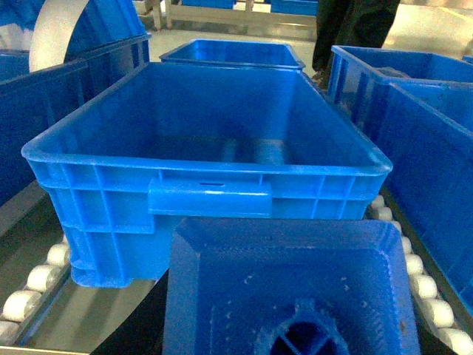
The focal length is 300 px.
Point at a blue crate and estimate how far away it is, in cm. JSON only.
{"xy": [165, 132], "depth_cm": 64.9}
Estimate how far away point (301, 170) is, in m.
0.244
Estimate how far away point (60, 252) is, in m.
0.374
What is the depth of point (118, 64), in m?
0.773
